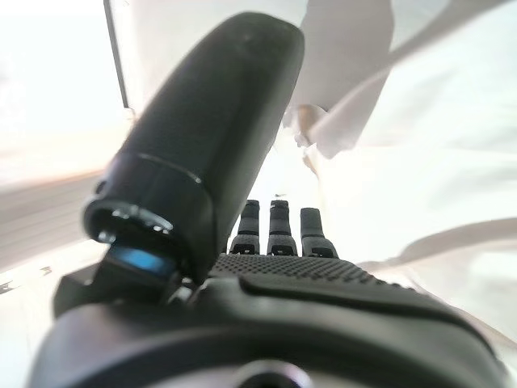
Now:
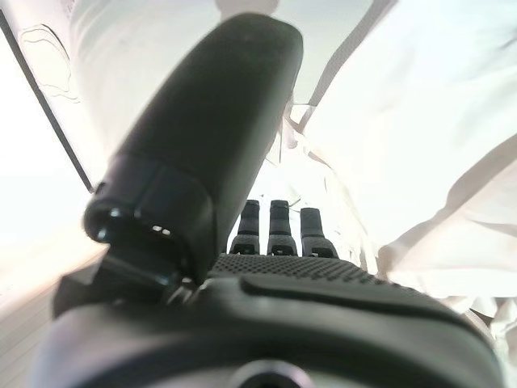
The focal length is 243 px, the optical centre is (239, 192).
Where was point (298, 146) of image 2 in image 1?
[301, 148]
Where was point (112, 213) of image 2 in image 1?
on the gripper
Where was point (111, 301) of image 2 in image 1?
on the gripper
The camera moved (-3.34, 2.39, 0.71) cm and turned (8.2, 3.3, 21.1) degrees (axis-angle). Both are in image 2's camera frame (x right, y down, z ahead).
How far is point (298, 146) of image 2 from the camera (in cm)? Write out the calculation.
Same point in image 1: (301, 148)
Lens distortion: small
Corrected for the turn = (301, 148) rotated by (-8.2, -3.3, -21.1) degrees = (272, 167)
Parallax in x = 272 - 298 = -26 px
Pixels from centre = 272 - 239 = 33 px
Depth = (focal length × move right - pixels from centre × move ahead) / parallax = (243 × (-3.34) - 33 × 0.71) / (-26) = (-811.62 - 23.43) / (-26) = -835.05 / (-26) = 32.1 cm
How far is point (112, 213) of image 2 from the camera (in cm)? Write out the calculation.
Same point in image 1: it moves with the camera, so can't triangulate
Depth ≈ 4.9 cm
